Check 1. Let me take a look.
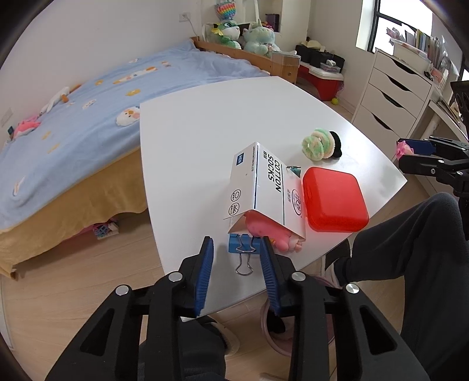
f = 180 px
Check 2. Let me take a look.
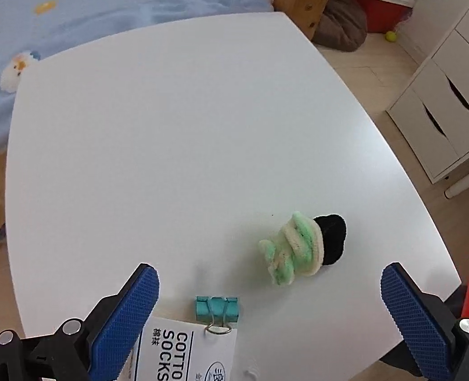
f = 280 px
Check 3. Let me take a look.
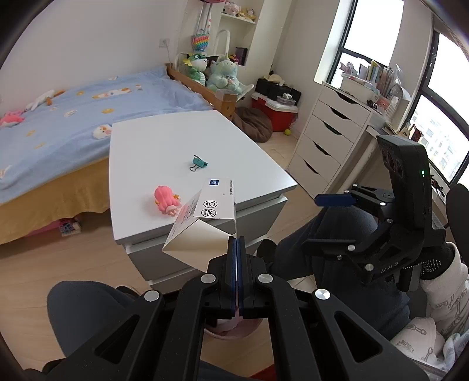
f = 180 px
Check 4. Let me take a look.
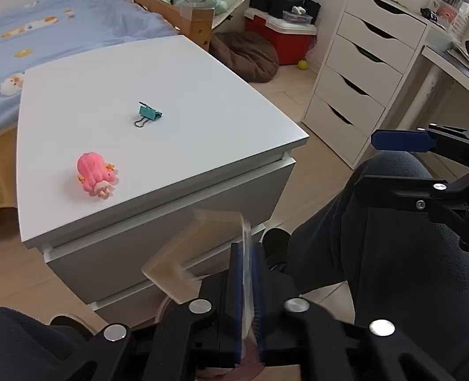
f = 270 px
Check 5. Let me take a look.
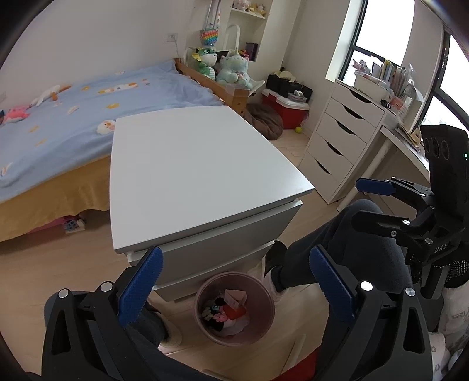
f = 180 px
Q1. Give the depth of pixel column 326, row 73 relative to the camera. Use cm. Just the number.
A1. 124.0

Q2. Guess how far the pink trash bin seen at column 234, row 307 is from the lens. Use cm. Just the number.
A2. 52.6

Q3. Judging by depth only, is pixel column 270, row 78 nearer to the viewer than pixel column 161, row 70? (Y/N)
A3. N

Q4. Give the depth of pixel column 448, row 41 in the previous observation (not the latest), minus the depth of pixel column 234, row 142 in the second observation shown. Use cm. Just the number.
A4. 46.6

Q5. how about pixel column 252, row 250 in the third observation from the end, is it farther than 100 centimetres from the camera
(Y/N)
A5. N

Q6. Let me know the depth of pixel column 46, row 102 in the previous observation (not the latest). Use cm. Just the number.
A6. 30.9

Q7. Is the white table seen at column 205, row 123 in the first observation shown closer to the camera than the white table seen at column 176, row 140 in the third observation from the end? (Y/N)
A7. Y

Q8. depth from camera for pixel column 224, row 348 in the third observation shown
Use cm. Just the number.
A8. 47.0

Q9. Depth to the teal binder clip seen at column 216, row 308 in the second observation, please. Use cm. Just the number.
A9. 15.2

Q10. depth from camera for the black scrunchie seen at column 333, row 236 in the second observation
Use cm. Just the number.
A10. 16.8

